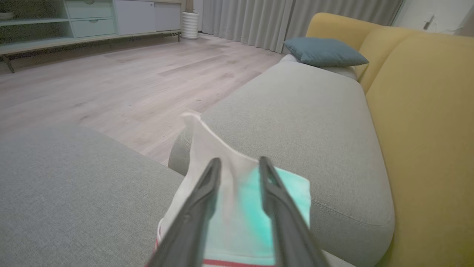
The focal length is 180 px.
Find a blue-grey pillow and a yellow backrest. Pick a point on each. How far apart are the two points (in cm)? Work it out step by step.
Blue-grey pillow: pixel (320, 52), depth ≈ 121.3 cm
Yellow backrest: pixel (420, 94), depth ≈ 53.2 cm
Offset in the image plane ≈ 47.9 cm
Depth offset = 121.3 − 53.2 = 68.1 cm
Straight-line distance = √(offset in the image plane² + depth offset²) = √(47.9² + 68.1²) = 83.3 cm
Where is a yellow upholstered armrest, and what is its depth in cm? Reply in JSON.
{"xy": [341, 28], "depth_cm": 197.1}
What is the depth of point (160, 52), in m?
2.138
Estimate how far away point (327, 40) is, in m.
1.380
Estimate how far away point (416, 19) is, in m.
1.543
